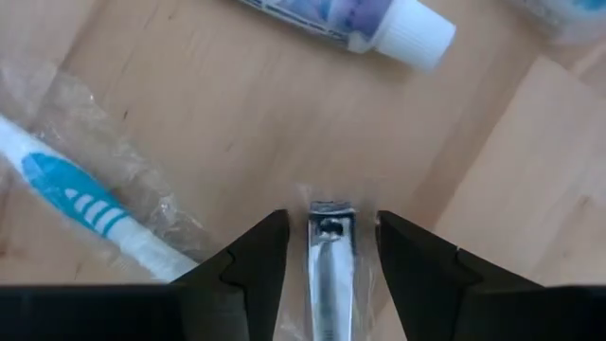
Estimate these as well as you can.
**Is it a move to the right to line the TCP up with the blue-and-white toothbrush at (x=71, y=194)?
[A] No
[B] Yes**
[A]

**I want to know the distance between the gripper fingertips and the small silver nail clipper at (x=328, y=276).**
0.017 m

